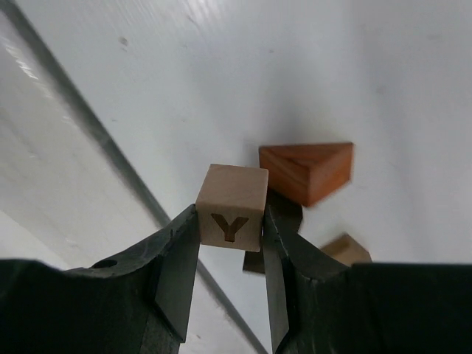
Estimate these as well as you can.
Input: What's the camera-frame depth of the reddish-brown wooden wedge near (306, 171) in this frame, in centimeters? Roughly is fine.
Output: Depth: 17 centimeters.
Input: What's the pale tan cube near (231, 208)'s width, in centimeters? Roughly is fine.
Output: Around 3 centimeters across.
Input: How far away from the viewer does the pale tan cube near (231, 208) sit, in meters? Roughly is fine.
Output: Roughly 0.13 meters from the viewpoint.
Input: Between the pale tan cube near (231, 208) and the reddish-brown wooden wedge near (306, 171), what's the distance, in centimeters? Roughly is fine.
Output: Around 6 centimeters.
